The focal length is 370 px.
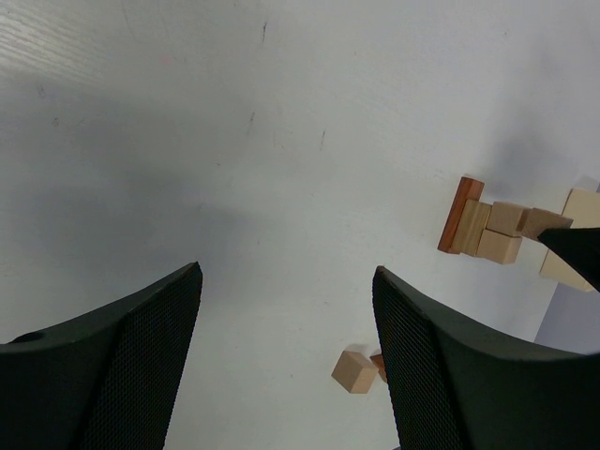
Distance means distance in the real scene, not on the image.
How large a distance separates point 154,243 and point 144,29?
121mm

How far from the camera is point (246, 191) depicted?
25.8cm

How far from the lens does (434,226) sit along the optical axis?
415mm

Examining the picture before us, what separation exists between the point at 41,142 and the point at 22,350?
159mm

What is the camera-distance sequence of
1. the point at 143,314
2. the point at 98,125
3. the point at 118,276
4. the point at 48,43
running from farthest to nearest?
the point at 118,276 > the point at 98,125 > the point at 48,43 > the point at 143,314

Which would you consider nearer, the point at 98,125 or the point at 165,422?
the point at 165,422

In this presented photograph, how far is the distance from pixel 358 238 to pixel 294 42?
177 millimetres

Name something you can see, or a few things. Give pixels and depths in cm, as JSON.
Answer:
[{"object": "loose cube", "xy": [355, 370], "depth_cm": 36.6}]

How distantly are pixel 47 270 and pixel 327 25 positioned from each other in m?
0.236

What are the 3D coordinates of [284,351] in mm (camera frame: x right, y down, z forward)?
(-13, 112, 331)

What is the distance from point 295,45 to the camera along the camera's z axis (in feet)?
0.809

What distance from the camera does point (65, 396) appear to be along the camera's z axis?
64 millimetres

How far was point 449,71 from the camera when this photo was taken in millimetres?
349

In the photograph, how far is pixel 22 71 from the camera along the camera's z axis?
0.555ft

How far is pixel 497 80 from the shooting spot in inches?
15.80

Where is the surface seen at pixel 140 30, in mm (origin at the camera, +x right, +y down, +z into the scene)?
(-84, -104, 191)

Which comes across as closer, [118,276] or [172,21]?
[172,21]

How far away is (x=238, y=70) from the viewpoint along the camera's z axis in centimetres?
22.9
